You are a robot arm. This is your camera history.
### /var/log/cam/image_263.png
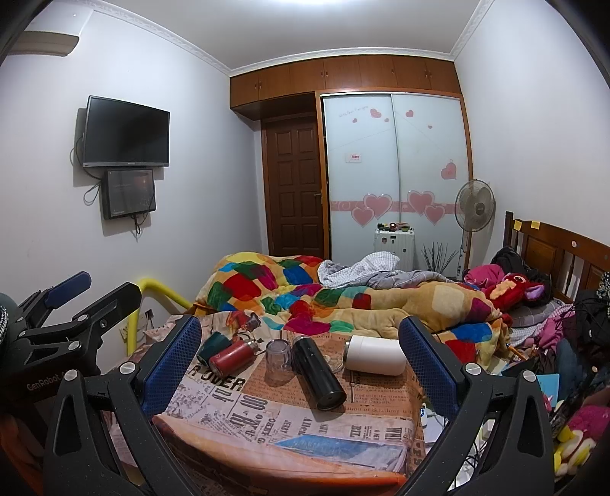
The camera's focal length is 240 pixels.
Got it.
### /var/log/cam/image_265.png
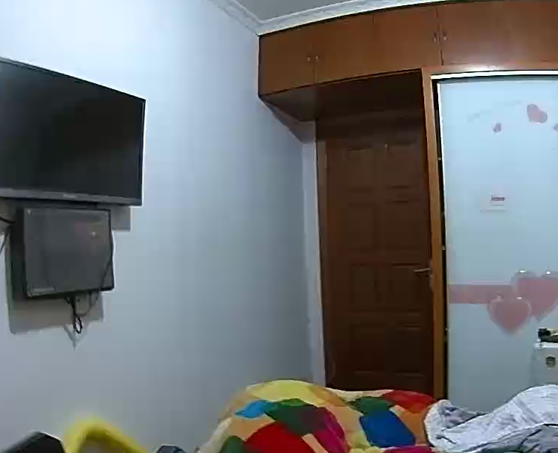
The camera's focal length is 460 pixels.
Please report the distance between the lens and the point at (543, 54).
204 cm

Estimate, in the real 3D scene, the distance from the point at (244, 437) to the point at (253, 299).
160 cm

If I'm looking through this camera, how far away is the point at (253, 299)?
263 cm

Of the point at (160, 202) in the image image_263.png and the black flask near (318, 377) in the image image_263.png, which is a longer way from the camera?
the point at (160, 202) in the image image_263.png

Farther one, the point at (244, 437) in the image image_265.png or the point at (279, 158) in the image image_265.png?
the point at (279, 158) in the image image_265.png

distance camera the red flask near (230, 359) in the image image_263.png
51 cm

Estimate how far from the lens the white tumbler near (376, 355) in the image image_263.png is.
45 cm

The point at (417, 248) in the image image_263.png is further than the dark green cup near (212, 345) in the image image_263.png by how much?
160 cm

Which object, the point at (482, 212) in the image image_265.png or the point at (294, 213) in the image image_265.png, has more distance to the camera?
the point at (294, 213) in the image image_265.png

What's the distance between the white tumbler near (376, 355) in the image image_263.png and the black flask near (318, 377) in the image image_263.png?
13 cm

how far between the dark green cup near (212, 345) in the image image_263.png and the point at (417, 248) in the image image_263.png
215 cm

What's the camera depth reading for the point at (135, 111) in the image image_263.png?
107 cm

